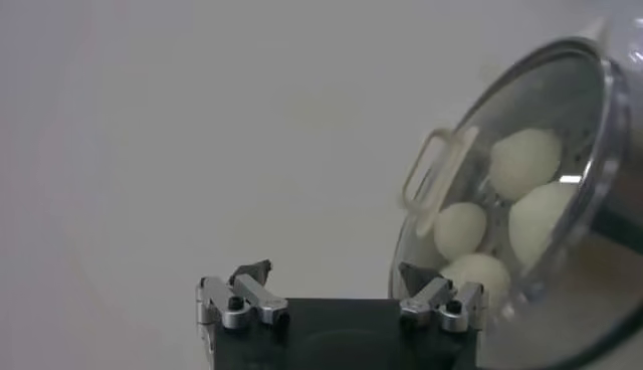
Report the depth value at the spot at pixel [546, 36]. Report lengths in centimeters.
Estimated at 66.4 cm.
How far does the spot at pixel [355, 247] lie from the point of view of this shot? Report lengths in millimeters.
I'd estimate 648 mm.
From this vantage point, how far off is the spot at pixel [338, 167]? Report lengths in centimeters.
I'd estimate 65.8 cm.
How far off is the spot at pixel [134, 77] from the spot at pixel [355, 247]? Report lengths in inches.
Close to 21.1 in.
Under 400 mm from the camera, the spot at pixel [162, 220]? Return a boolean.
False
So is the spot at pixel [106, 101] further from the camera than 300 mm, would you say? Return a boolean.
True
